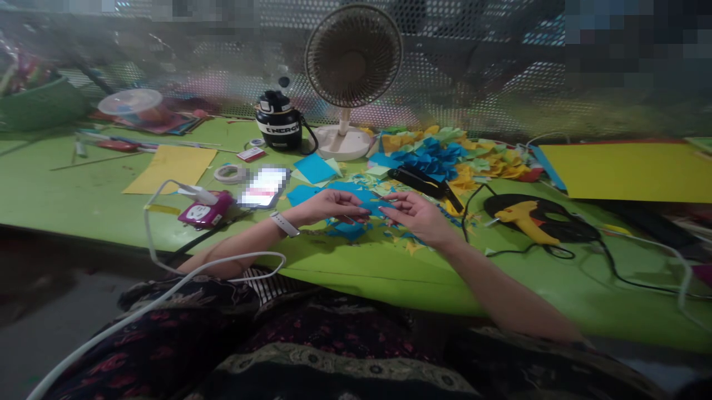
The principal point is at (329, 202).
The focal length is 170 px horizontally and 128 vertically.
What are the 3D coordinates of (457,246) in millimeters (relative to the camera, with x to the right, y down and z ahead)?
(179, 82, 242)

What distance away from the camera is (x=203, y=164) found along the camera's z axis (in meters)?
0.467

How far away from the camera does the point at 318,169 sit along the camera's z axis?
459mm

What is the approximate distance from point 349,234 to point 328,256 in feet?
0.226

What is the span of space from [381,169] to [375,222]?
19.7cm

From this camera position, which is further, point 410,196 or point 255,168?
point 255,168

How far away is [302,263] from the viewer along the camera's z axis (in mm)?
310

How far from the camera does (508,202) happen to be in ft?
1.376

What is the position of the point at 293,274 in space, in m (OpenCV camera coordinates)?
(-0.061, 0.165, 0.300)

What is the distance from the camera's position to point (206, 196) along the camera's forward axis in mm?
319

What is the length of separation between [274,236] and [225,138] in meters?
0.502

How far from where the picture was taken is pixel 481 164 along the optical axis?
1.519 ft

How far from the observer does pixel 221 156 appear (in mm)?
496

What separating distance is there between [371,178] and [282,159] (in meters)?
0.258

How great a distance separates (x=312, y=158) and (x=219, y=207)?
0.906 feet

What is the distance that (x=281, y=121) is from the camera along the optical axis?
430mm

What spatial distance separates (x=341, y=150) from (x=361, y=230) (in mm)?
299

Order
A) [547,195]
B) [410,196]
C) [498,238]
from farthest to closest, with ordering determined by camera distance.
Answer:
[547,195], [498,238], [410,196]

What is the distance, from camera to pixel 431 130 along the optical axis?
1.721ft

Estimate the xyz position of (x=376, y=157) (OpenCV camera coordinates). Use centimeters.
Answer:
(13.9, -17.4, 50.7)

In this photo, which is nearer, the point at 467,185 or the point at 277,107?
the point at 277,107

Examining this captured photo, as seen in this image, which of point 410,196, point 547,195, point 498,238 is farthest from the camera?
point 547,195
